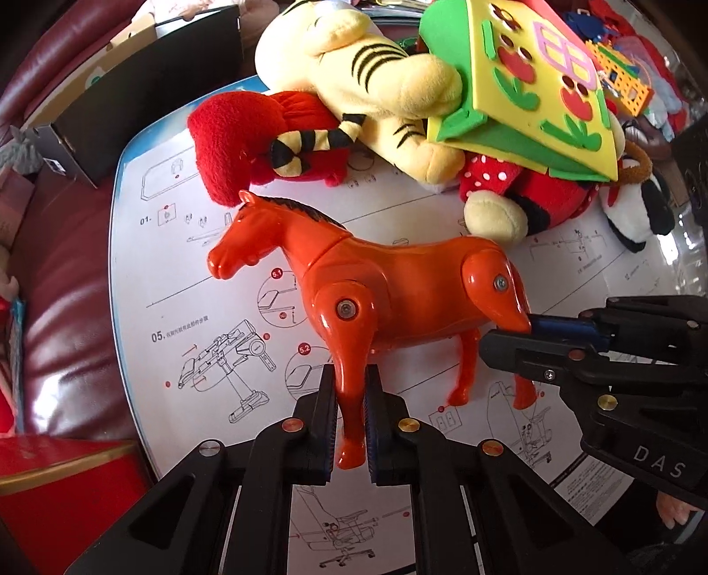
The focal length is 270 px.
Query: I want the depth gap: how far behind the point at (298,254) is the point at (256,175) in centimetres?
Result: 2.1
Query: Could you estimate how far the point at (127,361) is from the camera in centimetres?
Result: 14.2
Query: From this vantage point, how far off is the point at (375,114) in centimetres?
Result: 12.4
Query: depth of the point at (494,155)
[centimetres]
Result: 11.5
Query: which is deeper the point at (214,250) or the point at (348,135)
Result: point at (348,135)
